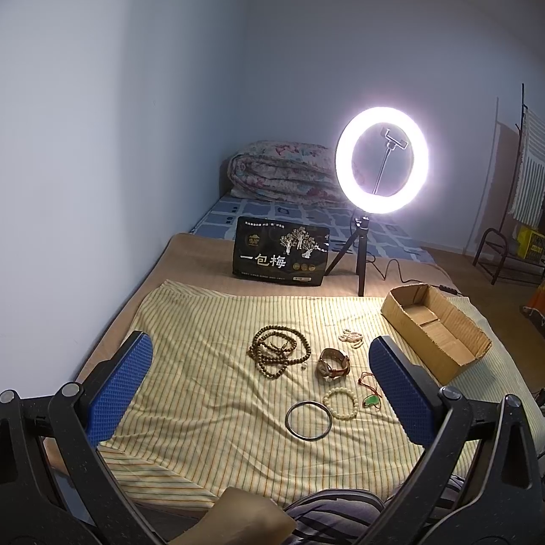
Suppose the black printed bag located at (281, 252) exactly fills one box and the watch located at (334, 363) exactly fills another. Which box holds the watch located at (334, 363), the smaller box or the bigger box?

The smaller box.

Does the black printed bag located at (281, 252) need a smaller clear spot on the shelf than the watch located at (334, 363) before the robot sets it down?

No.

